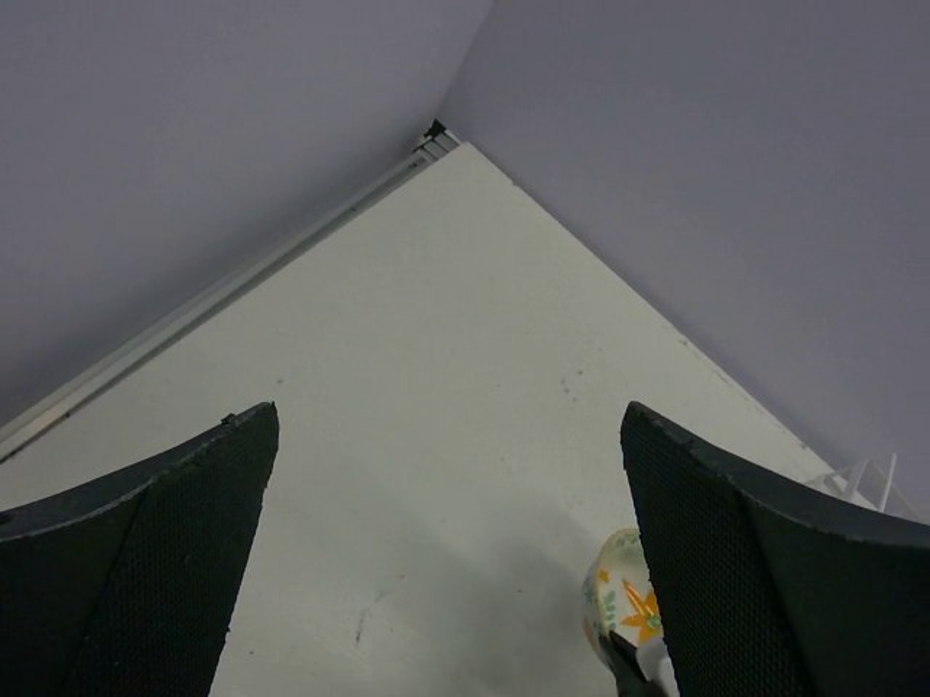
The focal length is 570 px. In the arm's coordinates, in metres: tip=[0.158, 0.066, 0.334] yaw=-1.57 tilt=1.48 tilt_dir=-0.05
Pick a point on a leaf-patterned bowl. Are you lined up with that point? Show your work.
Leaf-patterned bowl: pixel (621, 606)
Spot straight below the gripper: (245, 638)
Error right in the image ≈ 0.247 m
Error up in the image ≈ 0.024 m
Image right, in the arm's axes = (cos(yaw), sin(yaw)) = (cos(-1.57), sin(-1.57)) = (0.001, -1.000)
Image up, in the arm's axes = (-sin(yaw), cos(yaw)) = (1.000, 0.001)
Move = error right × image right + error up × image up = 0.247 × (0.001, -1.000) + 0.024 × (1.000, 0.001) = (0.024, -0.247) m
New position = tip + move = (0.158, 0.066) + (0.024, -0.247) = (0.182, -0.181) m
Length of the move = √(0.024² + (-0.247)²) = 0.248 m
Lined up (within 0.02 m)? 0.248 ≥ 0.02, so no
